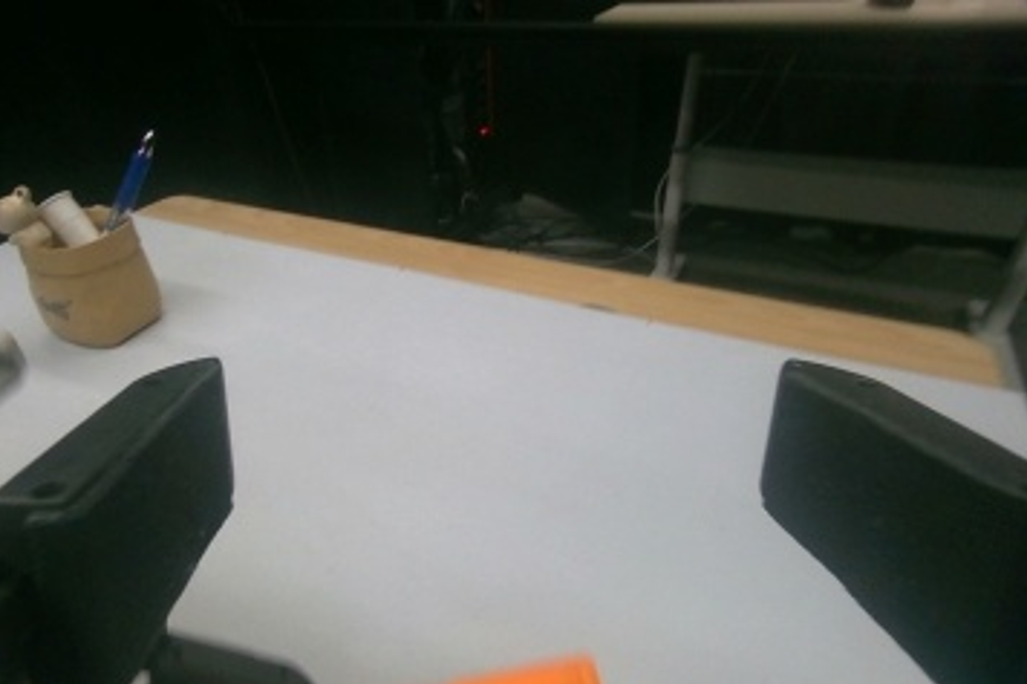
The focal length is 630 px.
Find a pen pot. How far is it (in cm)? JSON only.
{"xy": [93, 284], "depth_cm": 41.3}
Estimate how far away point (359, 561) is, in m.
0.274
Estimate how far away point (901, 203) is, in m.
1.440
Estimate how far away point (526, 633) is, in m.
0.241
